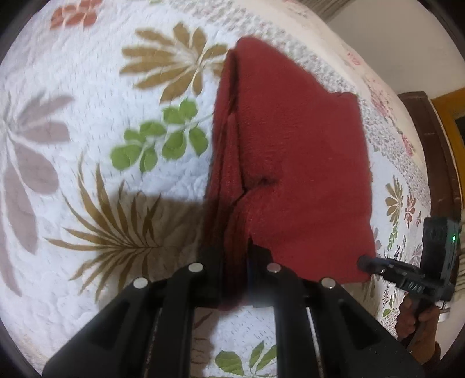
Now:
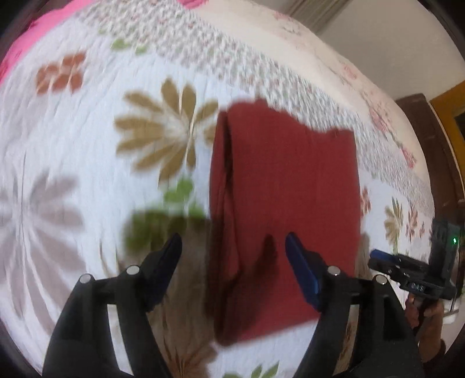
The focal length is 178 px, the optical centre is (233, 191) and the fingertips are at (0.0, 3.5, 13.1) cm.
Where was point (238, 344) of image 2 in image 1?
[238, 309]
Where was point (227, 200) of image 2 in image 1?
[231, 125]
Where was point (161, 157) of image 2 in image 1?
[166, 80]
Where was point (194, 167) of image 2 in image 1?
[199, 93]
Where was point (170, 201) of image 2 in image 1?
[170, 121]
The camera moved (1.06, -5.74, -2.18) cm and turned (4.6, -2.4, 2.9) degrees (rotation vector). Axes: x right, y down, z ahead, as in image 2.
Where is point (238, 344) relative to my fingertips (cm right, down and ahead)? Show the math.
Match in image 1: (238, 309)
Lens distortion: large, but it has little effect on this depth
With the camera's turn undone = (238, 309) rotated by (-4.6, 2.4, -2.9) degrees = (253, 331)
Disparity in x = 253 - 238 = 15 px
Pixels from centre = 253 - 233 = 20 px
Depth = (focal length * move right - pixels from centre * move ahead) / disparity = (178 * 1.06 - 20 * (-2.18)) / 15 = (188.68 - (-43.6)) / 15 = 232.28 / 15 = 15.5 cm
Right of the camera: about 0.6 cm
Down from the camera: about 18.2 cm
Offset = (right, down, depth) - fingertips = (0.6, 18.2, 15.5) - (0.0, 3.5, 13.1) = (0.6, 14.7, 2.4) cm
Between the fingers? no
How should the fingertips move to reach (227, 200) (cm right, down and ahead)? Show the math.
Match in image 1: (231, 125)
Lens distortion: small
With the camera's turn undone = (231, 125) rotated by (-4.6, 2.4, -2.9) degrees = (236, 141)
Disparity in y = 141 - 200 = -59 px
Pixels from centre = 141 - 191 = -50 px
Depth = (focal length * move down - pixels from centre * move ahead) / disparity = (178 * (-5.74) - (-50) * (-2.18)) / (-59) = (-1021.72 - 109) / (-59) = -1130.72 / (-59) = 19.2 cm
Right of the camera = (x - centre x) * depth / focal length = (227 - 233) * 19.2 / 178 = -0.6 cm
Down from the camera = (y - centre y) * depth / focal length = (200 - 191) * 19.2 / 178 = 1.0 cm
Offset = (right, down, depth) - fingertips = (-0.6, 1.0, 19.2) - (0.0, 3.5, 13.1) = (-0.6, -2.5, 6.1) cm
Between the fingers? no
